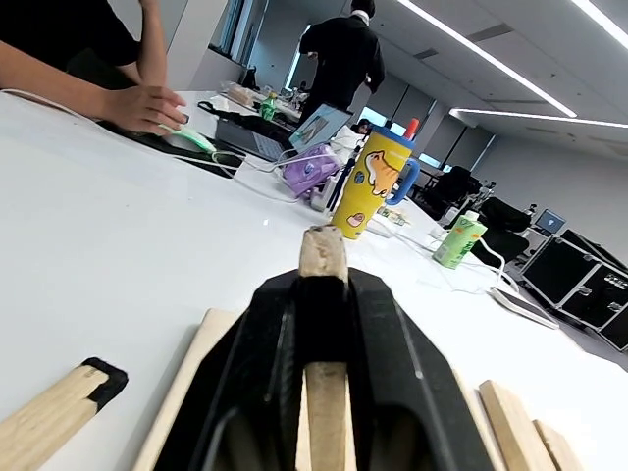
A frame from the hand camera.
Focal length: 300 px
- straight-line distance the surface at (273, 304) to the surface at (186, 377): 131 millimeters
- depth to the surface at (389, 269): 534 millimeters
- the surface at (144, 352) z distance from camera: 195 millimeters
